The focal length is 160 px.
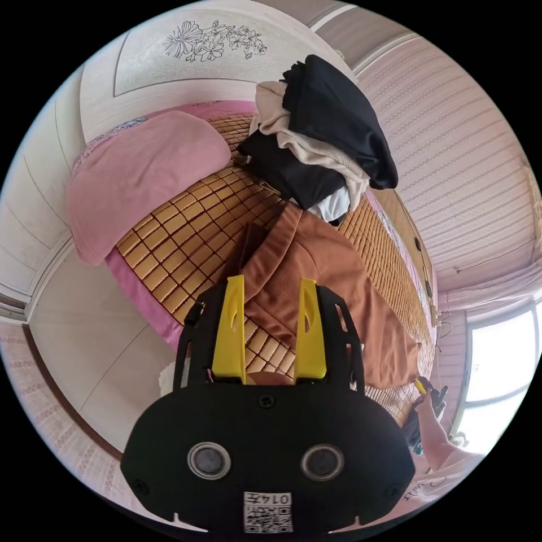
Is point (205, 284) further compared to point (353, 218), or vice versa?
point (353, 218)

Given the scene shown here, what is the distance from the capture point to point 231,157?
1.111 feet

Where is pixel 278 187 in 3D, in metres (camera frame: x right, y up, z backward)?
(0.014, 0.209, -0.339)

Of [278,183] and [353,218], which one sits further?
[353,218]

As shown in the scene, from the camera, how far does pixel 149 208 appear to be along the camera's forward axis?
209mm

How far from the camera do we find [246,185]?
13.18 inches

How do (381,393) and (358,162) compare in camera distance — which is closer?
(358,162)

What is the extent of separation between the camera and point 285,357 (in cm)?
27.9

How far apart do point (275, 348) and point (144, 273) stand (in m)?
0.258

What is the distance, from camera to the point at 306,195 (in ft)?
0.873

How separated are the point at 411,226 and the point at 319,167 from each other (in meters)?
1.683

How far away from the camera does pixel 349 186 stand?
26.9cm

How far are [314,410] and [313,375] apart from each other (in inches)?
0.72

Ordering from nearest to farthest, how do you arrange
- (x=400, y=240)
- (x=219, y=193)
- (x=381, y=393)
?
(x=219, y=193), (x=381, y=393), (x=400, y=240)

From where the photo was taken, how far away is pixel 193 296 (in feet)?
0.762

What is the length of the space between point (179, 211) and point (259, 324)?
24.7 centimetres

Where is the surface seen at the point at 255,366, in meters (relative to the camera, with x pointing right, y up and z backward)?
(-0.029, -0.152, -0.247)

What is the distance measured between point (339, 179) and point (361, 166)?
53mm

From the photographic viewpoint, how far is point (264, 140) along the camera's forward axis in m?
0.244

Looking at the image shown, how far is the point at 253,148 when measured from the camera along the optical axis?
26.2cm

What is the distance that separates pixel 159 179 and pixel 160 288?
0.605ft

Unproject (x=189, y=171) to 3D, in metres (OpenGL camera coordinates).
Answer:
(-0.151, 0.191, -0.230)

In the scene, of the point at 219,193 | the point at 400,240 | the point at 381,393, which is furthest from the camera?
the point at 400,240
